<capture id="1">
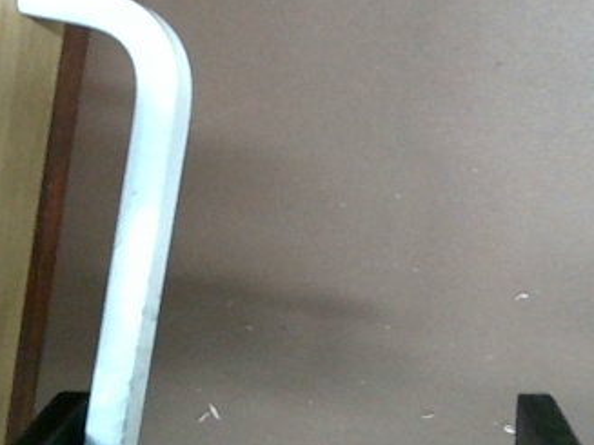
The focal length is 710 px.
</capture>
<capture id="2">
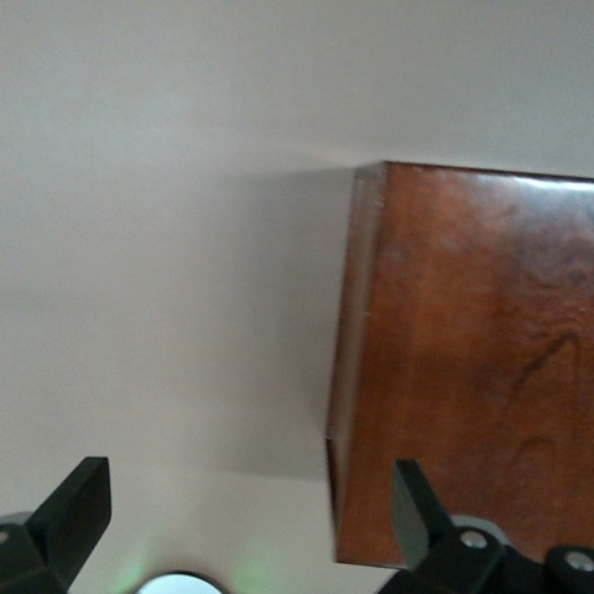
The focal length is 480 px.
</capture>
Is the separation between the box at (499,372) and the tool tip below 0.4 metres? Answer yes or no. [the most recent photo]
Yes.
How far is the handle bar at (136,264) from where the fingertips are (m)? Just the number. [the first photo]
0.065
